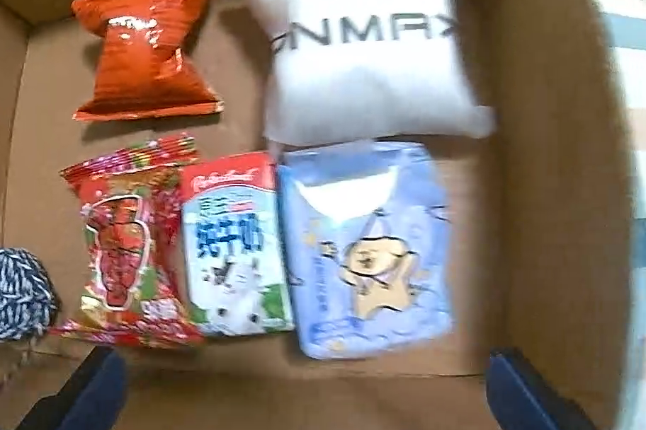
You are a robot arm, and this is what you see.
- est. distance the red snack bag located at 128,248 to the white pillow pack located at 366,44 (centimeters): 14.4
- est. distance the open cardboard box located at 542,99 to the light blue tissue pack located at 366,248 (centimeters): 10.9
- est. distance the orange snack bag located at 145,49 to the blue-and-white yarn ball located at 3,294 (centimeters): 15.4
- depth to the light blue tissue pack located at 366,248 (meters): 0.200
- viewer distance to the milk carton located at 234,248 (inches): 8.1
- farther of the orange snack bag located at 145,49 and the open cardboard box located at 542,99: orange snack bag
